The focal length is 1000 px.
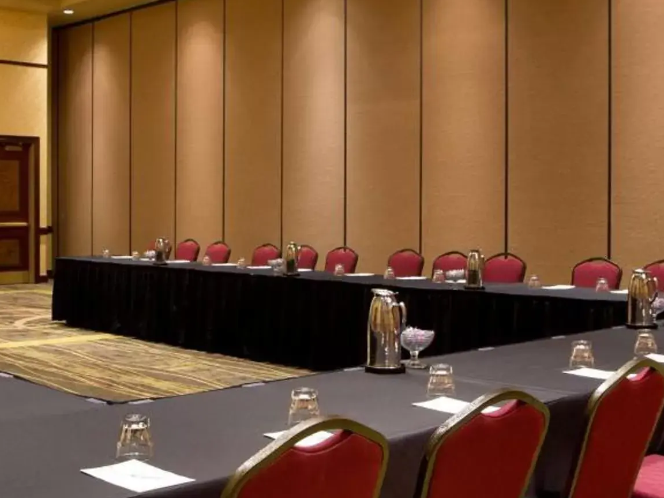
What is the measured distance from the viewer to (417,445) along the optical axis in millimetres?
2628

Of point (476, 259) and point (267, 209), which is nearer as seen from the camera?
point (476, 259)

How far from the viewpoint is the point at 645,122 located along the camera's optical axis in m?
8.43

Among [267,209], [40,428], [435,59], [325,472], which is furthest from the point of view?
[267,209]

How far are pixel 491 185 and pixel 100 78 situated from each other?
697 cm

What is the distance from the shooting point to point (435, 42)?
990 centimetres

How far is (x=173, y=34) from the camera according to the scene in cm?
1294

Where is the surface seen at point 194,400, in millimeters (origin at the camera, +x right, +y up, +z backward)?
(-413, -449, -2979)

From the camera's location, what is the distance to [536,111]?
912 centimetres

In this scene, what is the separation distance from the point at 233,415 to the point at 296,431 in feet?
3.79

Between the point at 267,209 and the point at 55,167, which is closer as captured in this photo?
the point at 267,209

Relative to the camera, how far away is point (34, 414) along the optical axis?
2769 millimetres

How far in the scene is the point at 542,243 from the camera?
913cm

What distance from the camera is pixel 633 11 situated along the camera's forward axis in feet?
27.8

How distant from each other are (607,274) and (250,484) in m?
6.27

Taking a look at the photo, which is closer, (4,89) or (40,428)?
(40,428)

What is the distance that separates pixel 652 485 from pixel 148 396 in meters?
3.97

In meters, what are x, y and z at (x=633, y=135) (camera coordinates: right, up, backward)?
(2.48, 0.95, -8.51)

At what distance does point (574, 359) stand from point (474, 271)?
3180mm

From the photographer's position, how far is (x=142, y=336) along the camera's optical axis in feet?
29.7

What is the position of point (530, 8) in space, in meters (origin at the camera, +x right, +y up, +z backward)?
(1.77, 2.18, -9.11)

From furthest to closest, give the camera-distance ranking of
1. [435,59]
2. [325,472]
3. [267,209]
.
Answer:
[267,209] > [435,59] > [325,472]

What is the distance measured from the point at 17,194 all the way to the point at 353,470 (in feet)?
42.9
